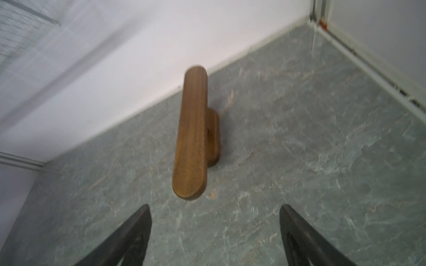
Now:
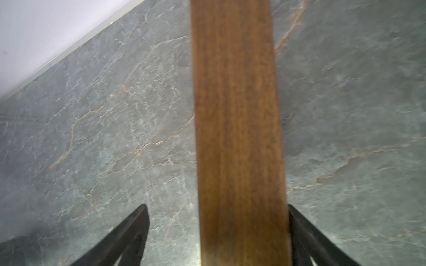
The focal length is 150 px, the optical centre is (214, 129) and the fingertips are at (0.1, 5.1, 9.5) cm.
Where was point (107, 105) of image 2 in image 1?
[139, 145]
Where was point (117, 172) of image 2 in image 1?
[136, 182]
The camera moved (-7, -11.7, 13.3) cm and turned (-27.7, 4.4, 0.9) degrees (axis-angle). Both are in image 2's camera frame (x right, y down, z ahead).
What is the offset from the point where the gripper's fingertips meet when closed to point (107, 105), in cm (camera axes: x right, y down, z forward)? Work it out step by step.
In image 1: (139, 145)
Lens distortion: small, but non-square pixels can throw off triangulation
Depth by eye ≈ 24.2 cm
Right of the camera ≈ -17.2 cm
Down from the camera ≈ -3.6 cm
Offset = (right, down, depth) − fingertips = (-17.2, -3.6, 24.2) − (0.1, 5.1, 9.5) = (-17.3, -8.7, 14.7) cm
Would closing now pinch that exact spot? no
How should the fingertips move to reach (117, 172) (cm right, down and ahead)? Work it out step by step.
In image 1: (136, 182)
Lens distortion: small
With the camera's turn undone = (136, 182) rotated by (27.7, -4.4, -0.9) degrees = (125, 109)
Shift in y = 109 − 172 = -63 px
Pixels from centre = 109 − 129 = -20 px
Depth = (focal length × move down − pixels from centre × move ahead) / shift = (150 × (-11.7) − (-20) × 13.3) / (-63) = (-1755 − (-266)) / (-63) = -1489 / (-63) = 23.6 cm
Right of the camera ≈ -15.2 cm
Down from the camera ≈ 6.4 cm
Offset = (right, down, depth) − fingertips = (-15.2, 6.4, 23.6) − (0.1, 5.1, 9.5) = (-15.3, 1.3, 14.1) cm
Would closing now pinch that exact spot? no
